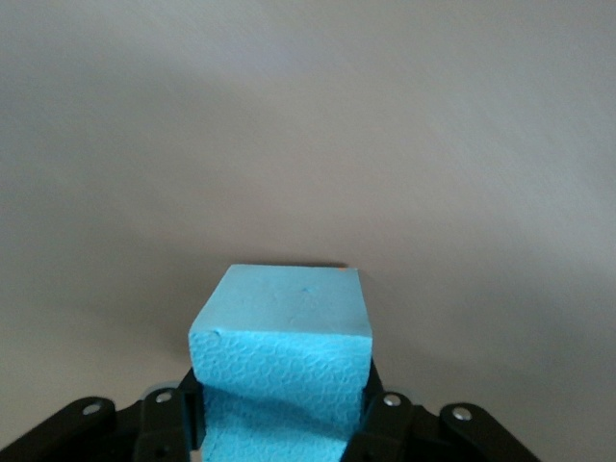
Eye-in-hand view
<question>Distance of the blue block at 278,367 from the lens?</question>
<answer>It's roughly 12 centimeters from the lens.</answer>
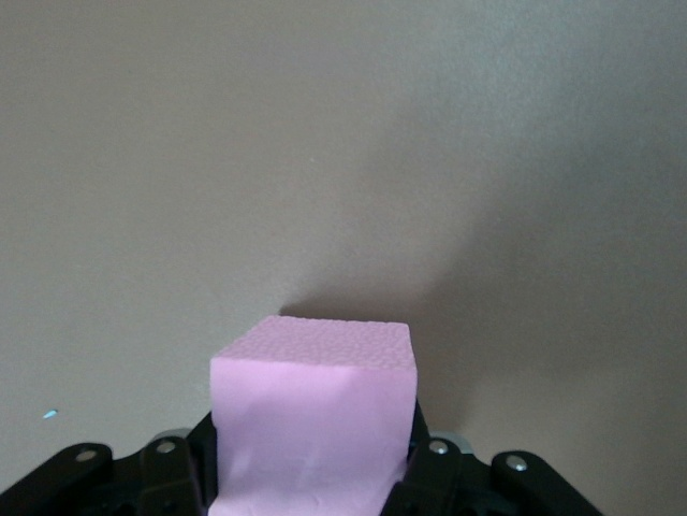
<question>Distance of the point at 542,37 from the lens?</question>
<answer>It's roughly 16 centimeters from the lens.</answer>
